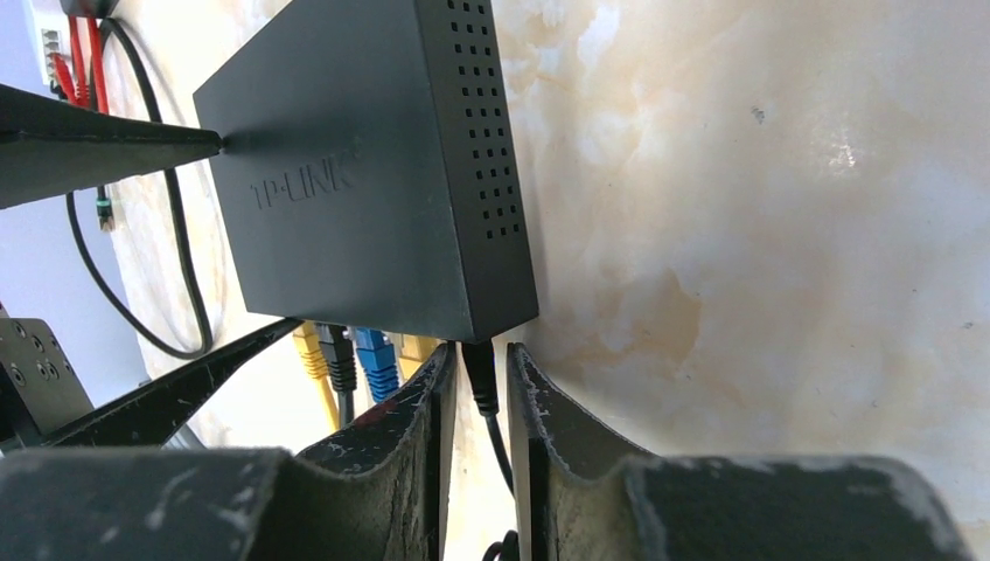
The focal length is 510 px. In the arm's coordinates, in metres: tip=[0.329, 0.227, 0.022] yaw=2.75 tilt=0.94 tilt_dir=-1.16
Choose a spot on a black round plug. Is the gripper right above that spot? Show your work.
Black round plug: pixel (480, 373)
Spot straight below the gripper: (482, 353)
Gap right in the picture ≈ 0.005 m
Gap up in the picture ≈ -0.002 m
Picture right, in the arm's axes = (cos(yaw), sin(yaw)) = (cos(2.75), sin(2.75)) = (-0.924, 0.382)
Picture up, in the arm's axes = (-sin(yaw), cos(yaw)) = (-0.382, -0.924)
Move = gap right × picture right + gap up × picture up = 0.005 × (-0.924, 0.382) + (-0.002) × (-0.382, -0.924) = (-0.004, 0.004) m
Target = tip + move = (0.329, 0.227) + (-0.004, 0.004) = (0.325, 0.231) m
Length of the move = √((-0.004)² + 0.004²) = 0.006 m
Lined up (within 0.02 m)? 0.006 < 0.02, so yes
